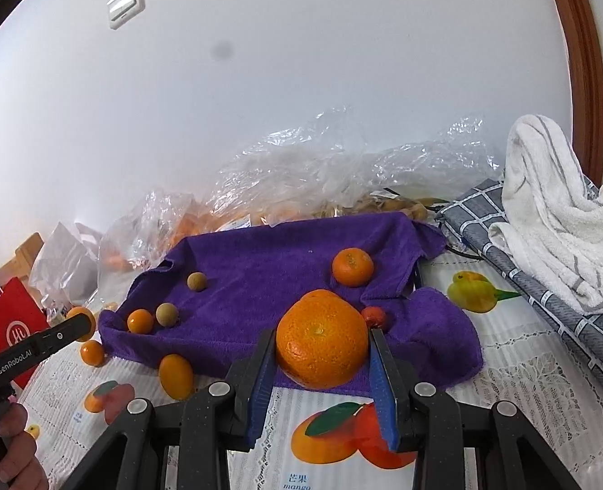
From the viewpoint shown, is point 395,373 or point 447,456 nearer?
point 447,456

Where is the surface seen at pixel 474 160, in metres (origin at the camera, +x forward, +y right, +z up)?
(0.248, 0.182, 0.094)

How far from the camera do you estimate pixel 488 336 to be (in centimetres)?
18.0

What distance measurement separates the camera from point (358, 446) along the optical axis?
13.8cm

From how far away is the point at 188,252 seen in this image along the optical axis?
1.317 feet

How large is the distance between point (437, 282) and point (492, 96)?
33.4 centimetres

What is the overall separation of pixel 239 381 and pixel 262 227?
12.07 inches

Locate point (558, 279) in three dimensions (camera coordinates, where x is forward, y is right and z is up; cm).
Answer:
(15.8, 21.4, -2.4)

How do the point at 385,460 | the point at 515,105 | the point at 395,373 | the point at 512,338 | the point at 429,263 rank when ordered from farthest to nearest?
the point at 515,105 > the point at 429,263 > the point at 512,338 > the point at 385,460 > the point at 395,373

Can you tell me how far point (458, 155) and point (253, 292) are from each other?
27.6 centimetres

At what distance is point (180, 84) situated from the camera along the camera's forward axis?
1.301 ft

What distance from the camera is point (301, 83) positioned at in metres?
0.378

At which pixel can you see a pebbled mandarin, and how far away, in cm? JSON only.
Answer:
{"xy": [321, 347], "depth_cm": 9.9}

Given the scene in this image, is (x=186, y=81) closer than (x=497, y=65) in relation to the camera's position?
No

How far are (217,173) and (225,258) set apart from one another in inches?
6.72

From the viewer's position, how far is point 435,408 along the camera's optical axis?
0.061 meters

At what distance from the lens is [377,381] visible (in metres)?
0.085

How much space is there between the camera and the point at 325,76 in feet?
1.203
